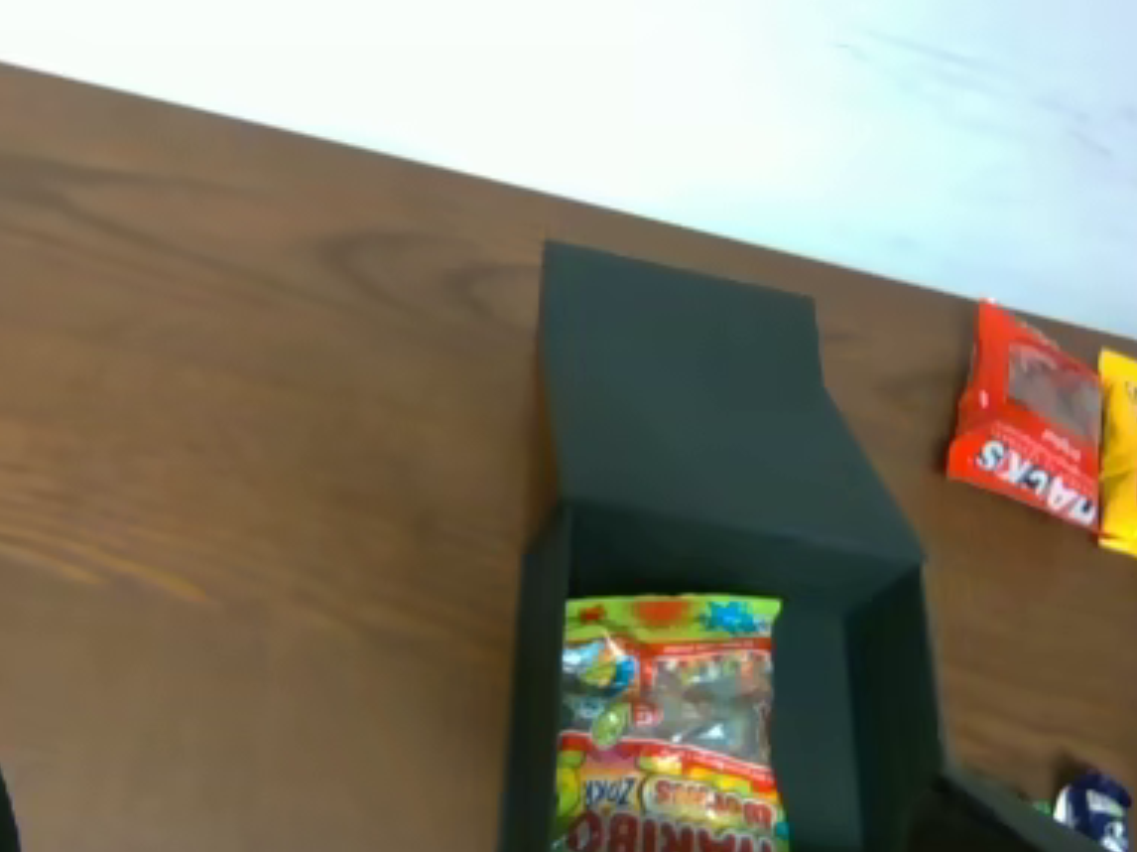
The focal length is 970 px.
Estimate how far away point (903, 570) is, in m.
0.511
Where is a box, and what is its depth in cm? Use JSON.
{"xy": [718, 496], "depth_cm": 51.1}
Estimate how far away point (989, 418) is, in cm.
62.5
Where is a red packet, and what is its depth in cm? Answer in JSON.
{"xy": [1022, 454], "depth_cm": 61.5}
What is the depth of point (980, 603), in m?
0.598
